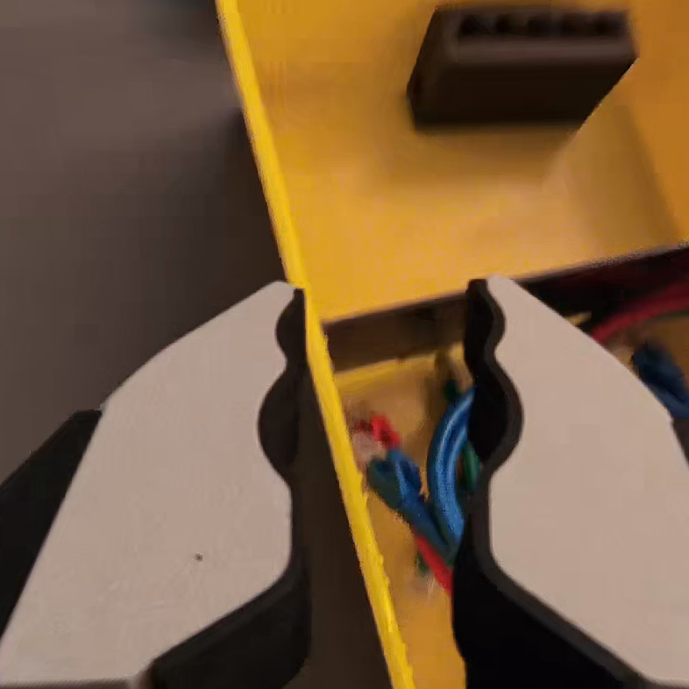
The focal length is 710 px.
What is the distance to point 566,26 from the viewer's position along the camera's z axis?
281mm

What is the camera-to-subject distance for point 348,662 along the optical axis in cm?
25.8

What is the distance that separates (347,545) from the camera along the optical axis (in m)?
0.269

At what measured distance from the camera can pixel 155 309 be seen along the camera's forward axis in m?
0.286
